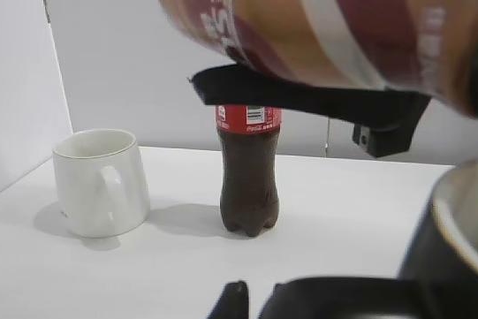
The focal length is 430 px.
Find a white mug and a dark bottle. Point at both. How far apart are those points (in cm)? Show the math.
White mug: at (102, 192), depth ≈ 41.5 cm
Dark bottle: at (247, 128), depth ≈ 38.8 cm
Offset across the image ≈ 14.9 cm
Depth offset = 41.5 − 38.8 = 2.7 cm
Distance = √(offset across the image² + depth offset²) = √(14.9² + 2.7²) = 15.1 cm
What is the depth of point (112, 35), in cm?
60.4
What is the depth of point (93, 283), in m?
0.379
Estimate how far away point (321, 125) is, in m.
0.642
